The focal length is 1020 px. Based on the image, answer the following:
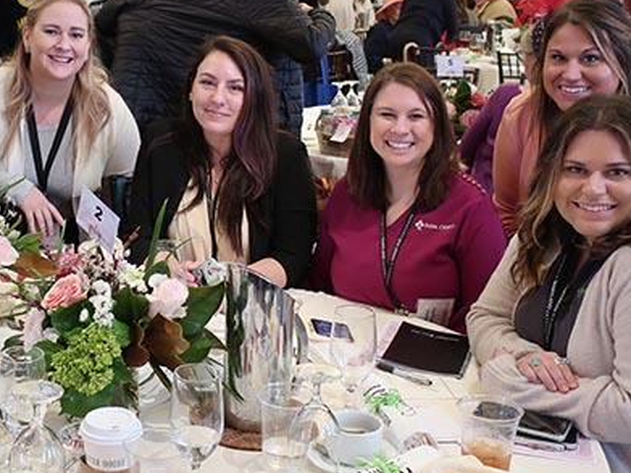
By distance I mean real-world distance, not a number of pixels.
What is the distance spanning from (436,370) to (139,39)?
216 cm

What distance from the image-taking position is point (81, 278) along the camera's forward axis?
63.5 inches

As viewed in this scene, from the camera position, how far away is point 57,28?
293 centimetres

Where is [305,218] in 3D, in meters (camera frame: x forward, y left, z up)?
(2.84, 0.03, 0.05)

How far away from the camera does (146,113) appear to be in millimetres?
3841

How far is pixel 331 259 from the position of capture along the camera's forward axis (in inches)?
109

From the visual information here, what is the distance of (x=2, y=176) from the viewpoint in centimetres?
299

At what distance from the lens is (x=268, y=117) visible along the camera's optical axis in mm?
2852

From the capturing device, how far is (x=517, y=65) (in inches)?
287

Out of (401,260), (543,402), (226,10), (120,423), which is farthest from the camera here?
(226,10)

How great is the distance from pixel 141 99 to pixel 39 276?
2096 mm

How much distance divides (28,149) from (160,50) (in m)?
0.91

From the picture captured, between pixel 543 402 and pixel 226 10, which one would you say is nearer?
pixel 543 402

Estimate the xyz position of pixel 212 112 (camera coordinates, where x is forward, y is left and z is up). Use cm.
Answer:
(279, 28, 34)

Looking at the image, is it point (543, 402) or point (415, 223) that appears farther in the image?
point (415, 223)

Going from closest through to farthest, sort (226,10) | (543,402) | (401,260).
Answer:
(543,402), (401,260), (226,10)

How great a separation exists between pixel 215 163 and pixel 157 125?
0.30 m

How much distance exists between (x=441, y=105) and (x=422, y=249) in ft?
1.25

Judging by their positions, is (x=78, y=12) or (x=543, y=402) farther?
(x=78, y=12)

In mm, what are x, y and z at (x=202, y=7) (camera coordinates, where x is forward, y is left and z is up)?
(3725, 415, 848)

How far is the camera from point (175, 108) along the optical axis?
3.86m

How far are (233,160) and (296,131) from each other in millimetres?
1250

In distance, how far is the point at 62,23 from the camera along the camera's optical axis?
2937mm
